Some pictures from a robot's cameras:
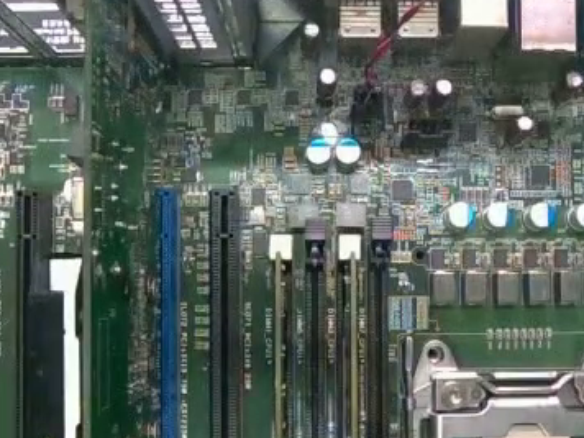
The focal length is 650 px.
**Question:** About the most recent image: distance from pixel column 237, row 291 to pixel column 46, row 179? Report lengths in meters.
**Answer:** 0.073

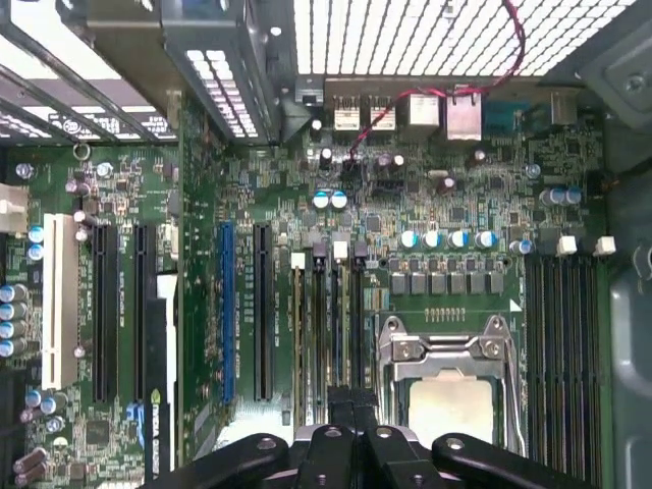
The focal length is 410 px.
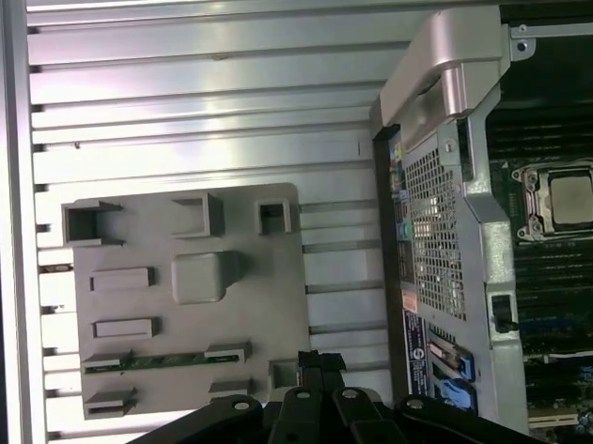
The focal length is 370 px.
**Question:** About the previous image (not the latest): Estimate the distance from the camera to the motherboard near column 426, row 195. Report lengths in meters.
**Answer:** 0.216

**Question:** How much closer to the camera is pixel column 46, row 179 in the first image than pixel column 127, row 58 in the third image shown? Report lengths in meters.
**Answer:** 0.151

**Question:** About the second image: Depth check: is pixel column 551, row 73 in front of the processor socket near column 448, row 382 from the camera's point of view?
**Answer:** yes

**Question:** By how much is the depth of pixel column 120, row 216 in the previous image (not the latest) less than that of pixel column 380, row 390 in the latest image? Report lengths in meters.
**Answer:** 0.147

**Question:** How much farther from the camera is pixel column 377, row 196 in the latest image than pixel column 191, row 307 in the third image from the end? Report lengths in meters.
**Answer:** 0.138

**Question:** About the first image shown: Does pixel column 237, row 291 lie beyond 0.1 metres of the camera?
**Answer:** yes

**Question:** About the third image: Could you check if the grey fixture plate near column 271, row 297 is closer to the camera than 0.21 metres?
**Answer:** no

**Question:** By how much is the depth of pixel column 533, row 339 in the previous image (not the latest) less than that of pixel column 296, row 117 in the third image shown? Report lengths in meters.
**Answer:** 0.160

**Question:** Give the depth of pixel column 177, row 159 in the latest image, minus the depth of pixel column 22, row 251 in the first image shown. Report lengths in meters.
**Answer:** 0.156

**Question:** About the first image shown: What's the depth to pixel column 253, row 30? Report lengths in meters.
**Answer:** 0.213

